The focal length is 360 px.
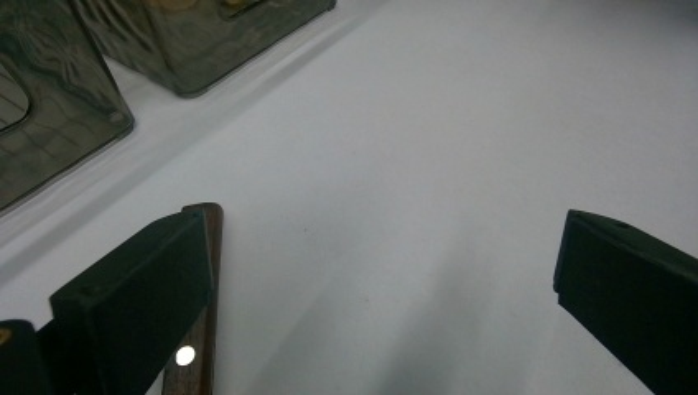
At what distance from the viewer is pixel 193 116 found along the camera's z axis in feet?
0.63

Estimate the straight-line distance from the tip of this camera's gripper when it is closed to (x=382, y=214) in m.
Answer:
0.05

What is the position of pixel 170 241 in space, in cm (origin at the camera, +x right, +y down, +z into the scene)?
(-3.6, 0.9, 7.1)

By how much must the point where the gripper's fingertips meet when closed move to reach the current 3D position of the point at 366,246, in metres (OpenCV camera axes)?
(-0.002, 0.013, 0.038)

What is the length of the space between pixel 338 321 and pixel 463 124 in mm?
131

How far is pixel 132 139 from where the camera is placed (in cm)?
18.0

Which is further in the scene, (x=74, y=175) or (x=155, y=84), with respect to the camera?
(x=155, y=84)

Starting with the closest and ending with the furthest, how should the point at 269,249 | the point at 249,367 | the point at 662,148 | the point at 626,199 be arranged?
the point at 249,367 < the point at 269,249 < the point at 626,199 < the point at 662,148

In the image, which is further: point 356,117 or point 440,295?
point 356,117

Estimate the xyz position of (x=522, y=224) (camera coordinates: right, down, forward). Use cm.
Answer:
(7.9, 1.2, 16.2)

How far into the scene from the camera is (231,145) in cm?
18.1

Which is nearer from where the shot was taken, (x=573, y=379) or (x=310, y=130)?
(x=573, y=379)

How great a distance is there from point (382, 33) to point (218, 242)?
190 mm

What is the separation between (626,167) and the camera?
188mm

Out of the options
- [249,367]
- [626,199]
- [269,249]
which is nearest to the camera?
[249,367]

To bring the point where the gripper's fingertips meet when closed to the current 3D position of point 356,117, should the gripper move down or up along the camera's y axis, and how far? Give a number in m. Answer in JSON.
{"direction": "up", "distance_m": 0.052}

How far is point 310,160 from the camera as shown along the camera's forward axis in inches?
7.01

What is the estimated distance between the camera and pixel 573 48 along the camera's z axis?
25.7 centimetres

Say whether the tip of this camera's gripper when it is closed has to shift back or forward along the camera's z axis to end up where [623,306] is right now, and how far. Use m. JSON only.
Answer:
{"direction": "back", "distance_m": 0.047}

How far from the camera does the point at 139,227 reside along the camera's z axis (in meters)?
0.15

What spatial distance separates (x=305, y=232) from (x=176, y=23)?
120 mm

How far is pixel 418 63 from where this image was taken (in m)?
0.23

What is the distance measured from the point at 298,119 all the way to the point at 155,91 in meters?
0.09

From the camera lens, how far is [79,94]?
0.505 feet

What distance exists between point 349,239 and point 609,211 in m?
0.13

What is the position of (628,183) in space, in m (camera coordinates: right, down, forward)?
(0.142, -0.007, 0.181)

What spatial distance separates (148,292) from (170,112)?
0.15 meters
